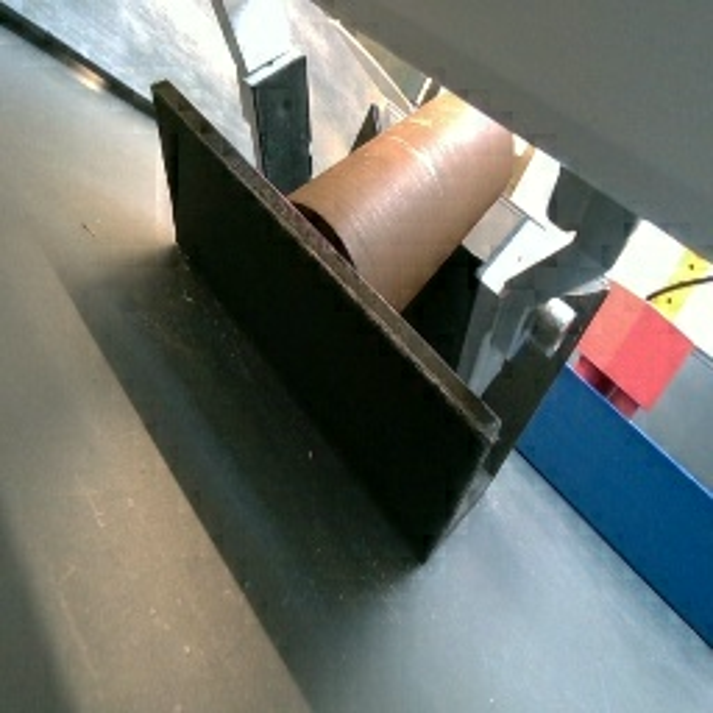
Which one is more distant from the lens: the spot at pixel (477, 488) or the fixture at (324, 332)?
spot at pixel (477, 488)

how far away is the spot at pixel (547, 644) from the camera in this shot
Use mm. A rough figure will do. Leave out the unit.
121

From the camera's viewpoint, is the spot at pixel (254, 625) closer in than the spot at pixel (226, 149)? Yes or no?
Yes

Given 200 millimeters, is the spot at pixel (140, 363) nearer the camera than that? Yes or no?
Yes

